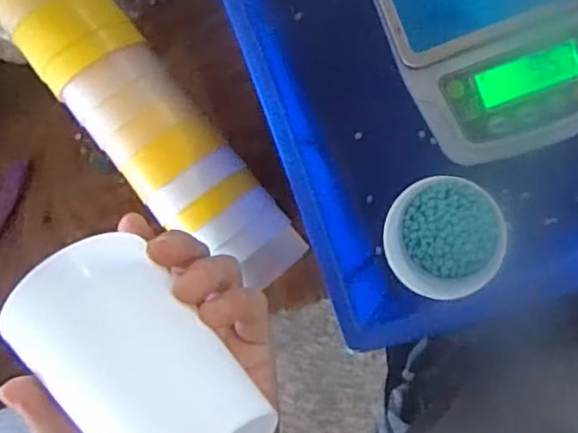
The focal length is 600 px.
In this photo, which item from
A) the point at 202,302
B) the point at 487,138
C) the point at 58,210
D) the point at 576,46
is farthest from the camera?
the point at 58,210

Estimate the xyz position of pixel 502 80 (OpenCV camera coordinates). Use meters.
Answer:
(0.135, -0.086, 0.355)

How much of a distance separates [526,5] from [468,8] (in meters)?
0.036

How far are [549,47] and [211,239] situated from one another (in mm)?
237

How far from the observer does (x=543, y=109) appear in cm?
35.7

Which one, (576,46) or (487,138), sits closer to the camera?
(576,46)

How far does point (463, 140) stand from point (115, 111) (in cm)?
21.1

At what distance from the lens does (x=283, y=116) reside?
1.111ft

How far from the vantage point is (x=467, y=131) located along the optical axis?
1.222 feet

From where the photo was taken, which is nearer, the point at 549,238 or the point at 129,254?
the point at 129,254

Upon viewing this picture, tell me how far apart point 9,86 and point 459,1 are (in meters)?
0.345

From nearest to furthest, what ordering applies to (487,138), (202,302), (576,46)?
(202,302) → (576,46) → (487,138)

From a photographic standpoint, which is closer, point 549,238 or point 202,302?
point 202,302

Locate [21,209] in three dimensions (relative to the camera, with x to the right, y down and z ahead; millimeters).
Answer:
(-187, -10, 505)

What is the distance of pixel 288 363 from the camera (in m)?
1.469

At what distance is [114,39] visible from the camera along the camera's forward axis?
391mm

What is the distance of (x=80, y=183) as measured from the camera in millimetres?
499

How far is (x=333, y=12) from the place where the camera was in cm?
42.0

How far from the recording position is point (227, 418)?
0.797ft

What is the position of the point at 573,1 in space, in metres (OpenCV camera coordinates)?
(0.172, -0.131, 0.327)

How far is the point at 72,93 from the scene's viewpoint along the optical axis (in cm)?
39.0

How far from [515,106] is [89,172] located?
318 mm

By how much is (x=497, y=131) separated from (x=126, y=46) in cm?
23.9
